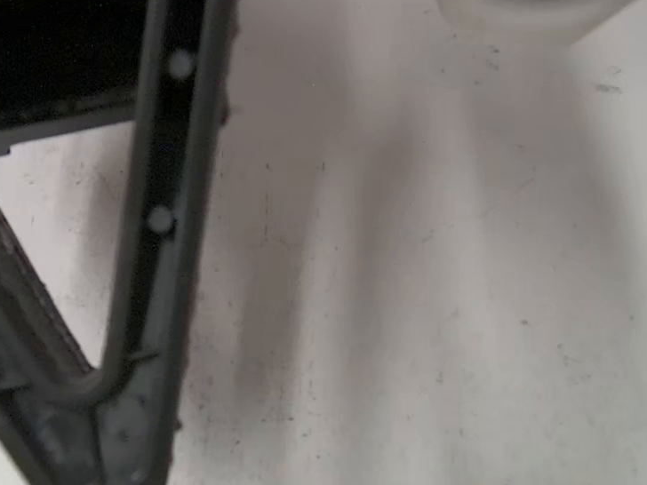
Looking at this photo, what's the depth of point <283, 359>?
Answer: I'd say 17.5 cm.
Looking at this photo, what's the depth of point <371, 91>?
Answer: I'd say 23.7 cm.
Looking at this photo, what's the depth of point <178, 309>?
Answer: I'd say 6.8 cm.
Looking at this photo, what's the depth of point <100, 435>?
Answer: I'd say 6.6 cm.
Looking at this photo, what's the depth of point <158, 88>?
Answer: I'd say 6.5 cm.
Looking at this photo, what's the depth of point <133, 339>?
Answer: I'd say 6.7 cm.
